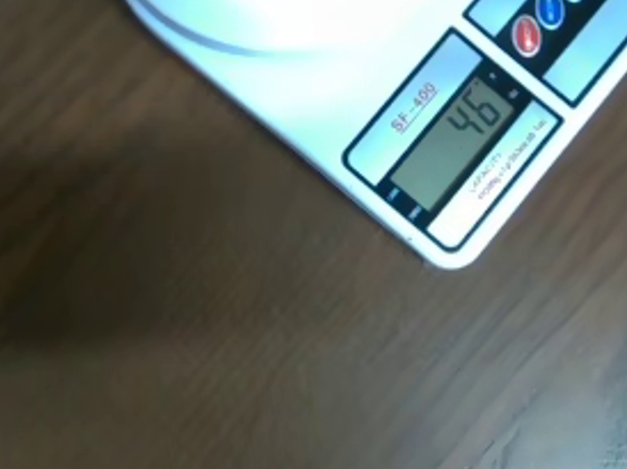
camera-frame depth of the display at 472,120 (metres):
0.277
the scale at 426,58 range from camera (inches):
11.0
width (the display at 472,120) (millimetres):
20
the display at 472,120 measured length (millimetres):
51
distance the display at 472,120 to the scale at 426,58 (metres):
0.029
